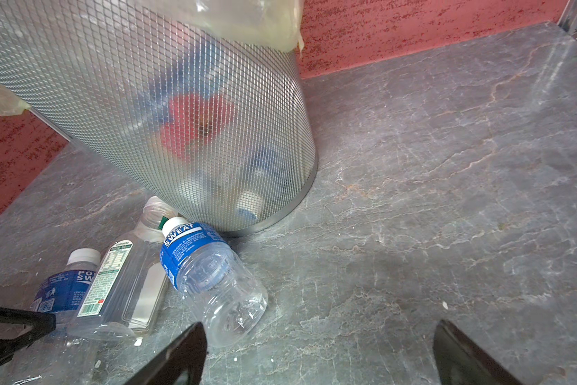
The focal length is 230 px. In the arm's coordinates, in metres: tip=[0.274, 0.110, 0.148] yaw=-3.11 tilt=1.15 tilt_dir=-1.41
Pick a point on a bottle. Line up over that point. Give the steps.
Bottle: at (225, 296)
Spot straight below the gripper: (359, 368)
Error right in the picture ≈ -0.104 m
Error up in the picture ≈ 0.047 m
Picture right, in the arm's axes = (cos(yaw), sin(yaw)) = (cos(-3.11), sin(-3.11)) = (-1.000, -0.032)
Picture up, in the arm's axes = (-sin(yaw), cos(yaw)) = (0.032, -1.000)
Move = error right × picture right + error up × picture up = -0.104 × (-1.000, -0.032) + 0.047 × (0.032, -1.000) = (0.106, -0.044) m
New position = tip + move = (0.274, 0.110) + (0.106, -0.044) = (0.380, 0.066) m
Length of the move = √(0.106² + (-0.044)²) = 0.115 m
Lined up already (within 0.02 m)? 0.115 ≥ 0.02, so no
